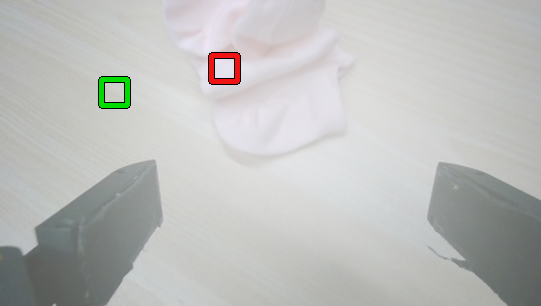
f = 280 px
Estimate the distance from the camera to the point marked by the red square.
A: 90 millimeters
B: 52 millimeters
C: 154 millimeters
C
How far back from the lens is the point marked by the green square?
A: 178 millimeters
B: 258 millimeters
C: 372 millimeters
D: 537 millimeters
A
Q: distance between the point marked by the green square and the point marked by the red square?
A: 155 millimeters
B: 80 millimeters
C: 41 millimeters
B
